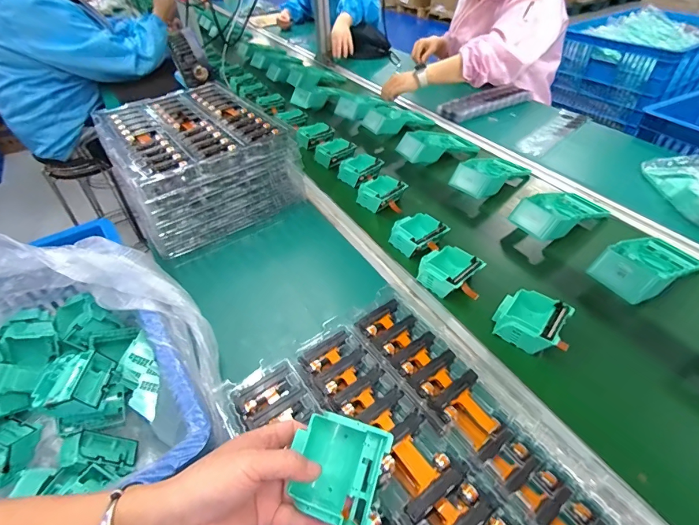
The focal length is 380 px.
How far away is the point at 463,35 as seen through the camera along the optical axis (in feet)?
3.920

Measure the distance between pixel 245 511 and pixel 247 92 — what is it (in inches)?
45.73

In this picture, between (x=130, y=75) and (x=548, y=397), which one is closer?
(x=548, y=397)

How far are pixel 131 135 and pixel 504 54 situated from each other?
3.144 ft

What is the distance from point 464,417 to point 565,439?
0.095 metres

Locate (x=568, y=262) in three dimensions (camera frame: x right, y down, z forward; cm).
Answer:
(35.9, 0.0, 62.9)

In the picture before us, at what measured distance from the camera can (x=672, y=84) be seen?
5.031ft

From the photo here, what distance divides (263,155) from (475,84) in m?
0.729

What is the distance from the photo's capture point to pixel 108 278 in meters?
0.521

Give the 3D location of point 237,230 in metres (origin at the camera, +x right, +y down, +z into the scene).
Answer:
(-0.203, -0.057, 0.691)

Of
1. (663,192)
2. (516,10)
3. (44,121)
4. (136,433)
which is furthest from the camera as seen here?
(44,121)

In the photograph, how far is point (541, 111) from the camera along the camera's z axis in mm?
1073

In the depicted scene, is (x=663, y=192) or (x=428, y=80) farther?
(x=428, y=80)

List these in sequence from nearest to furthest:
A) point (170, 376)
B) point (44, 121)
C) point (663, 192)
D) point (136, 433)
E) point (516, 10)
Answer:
point (170, 376) < point (136, 433) < point (663, 192) < point (516, 10) < point (44, 121)

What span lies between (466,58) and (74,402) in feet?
3.727

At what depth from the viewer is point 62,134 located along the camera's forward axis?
1.358 metres

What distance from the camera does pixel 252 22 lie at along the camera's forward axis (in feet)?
6.339

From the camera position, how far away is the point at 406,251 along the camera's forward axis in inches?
25.06

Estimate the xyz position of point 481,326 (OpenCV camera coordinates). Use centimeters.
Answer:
(19.0, 9.2, 55.0)

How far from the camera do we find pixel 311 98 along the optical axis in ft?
3.625

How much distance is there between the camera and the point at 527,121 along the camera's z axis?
1.010m

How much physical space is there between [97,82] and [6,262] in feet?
3.695

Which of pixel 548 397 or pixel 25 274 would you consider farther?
pixel 25 274
